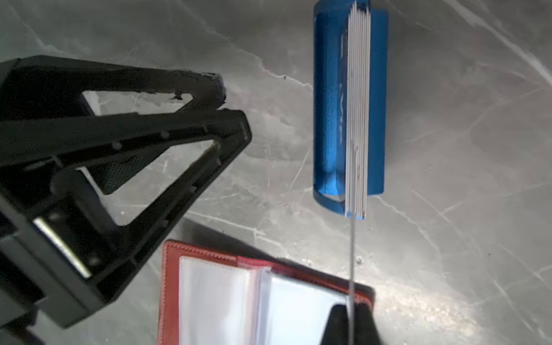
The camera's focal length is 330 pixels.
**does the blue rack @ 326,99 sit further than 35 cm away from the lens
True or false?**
false

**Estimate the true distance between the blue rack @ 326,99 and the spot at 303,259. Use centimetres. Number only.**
11.4

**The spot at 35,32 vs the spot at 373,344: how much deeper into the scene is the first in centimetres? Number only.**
24.5

